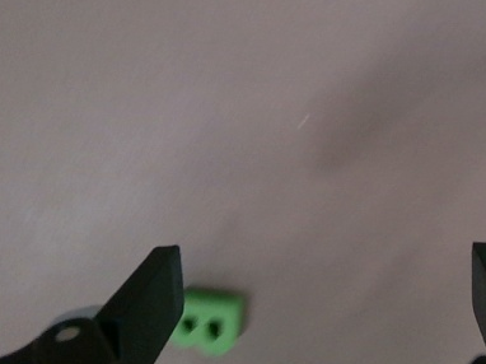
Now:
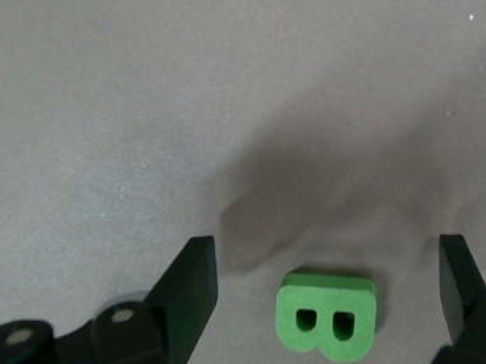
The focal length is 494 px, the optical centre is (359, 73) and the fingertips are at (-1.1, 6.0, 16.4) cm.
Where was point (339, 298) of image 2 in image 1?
[212, 309]
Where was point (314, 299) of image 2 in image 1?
[193, 310]
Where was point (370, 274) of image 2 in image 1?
[237, 292]
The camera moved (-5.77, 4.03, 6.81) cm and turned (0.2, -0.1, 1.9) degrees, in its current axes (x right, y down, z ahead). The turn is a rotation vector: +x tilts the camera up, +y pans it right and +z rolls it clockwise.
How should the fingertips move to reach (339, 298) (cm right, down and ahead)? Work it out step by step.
In image 1: (212, 309)
Lens distortion: small
Corrected for the turn = (212, 309) rotated by (-0.2, 0.1, -1.9) degrees = (221, 316)
Shift in x = 221 − 339 = -118 px
Pixels from centre = 221 − 359 = -138 px
Depth = (focal length × move right − pixels from centre × move ahead) ÷ shift = (494 × (-5.77) − (-138) × 6.81) ÷ (-118) = (-2850.38 − (-939.78)) ÷ (-118) = -1910.6 ÷ (-118) = 16.2 cm
Right of the camera = (x − centre x) × depth ÷ focal length = (339 − 359) × 16.2 ÷ 494 = -0.7 cm
Down from the camera = (y − centre y) × depth ÷ focal length = (298 − 73) × 16.2 ÷ 494 = 7.4 cm
Offset = (right, down, depth) − fingertips = (-0.7, 7.4, 16.2) − (-1.1, 6.0, 16.4) = (0.4, 1.4, -0.2) cm
Between the fingers? maybe
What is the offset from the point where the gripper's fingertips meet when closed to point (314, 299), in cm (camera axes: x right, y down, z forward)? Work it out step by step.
In image 1: (193, 310)
Lens distortion: small
Corrected for the turn = (193, 310) rotated by (-0.2, 0.1, -1.9) degrees = (202, 317)
Shift in x = 202 − 314 = -112 px
Pixels from centre = 202 − 359 = -157 px
Depth = (focal length × move right − pixels from centre × move ahead) ÷ shift = (494 × (-5.77) − (-157) × 6.81) ÷ (-112) = (-2850.38 − (-1069.17)) ÷ (-112) = -1781.21 ÷ (-112) = 15.9 cm
Right of the camera = (x − centre x) × depth ÷ focal length = (314 − 359) × 15.9 ÷ 494 = -1.4 cm
Down from the camera = (y − centre y) × depth ÷ focal length = (299 − 73) × 15.9 ÷ 494 = 7.3 cm
Offset = (right, down, depth) − fingertips = (-1.4, 7.3, 15.9) − (-1.1, 6.0, 16.4) = (-0.3, 1.3, -0.5) cm
Between the fingers? maybe
